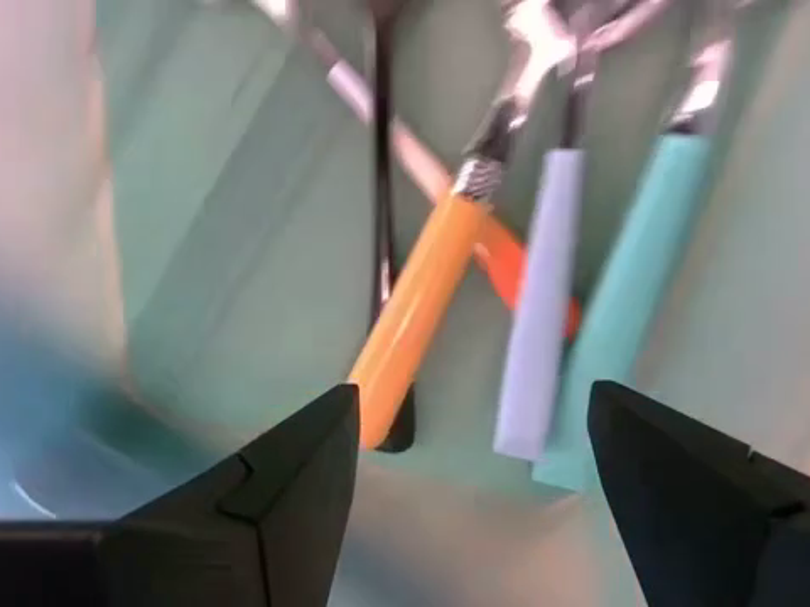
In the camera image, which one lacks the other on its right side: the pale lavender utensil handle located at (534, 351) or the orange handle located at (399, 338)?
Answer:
the pale lavender utensil handle
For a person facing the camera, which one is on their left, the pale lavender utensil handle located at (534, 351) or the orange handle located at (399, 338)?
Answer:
the pale lavender utensil handle
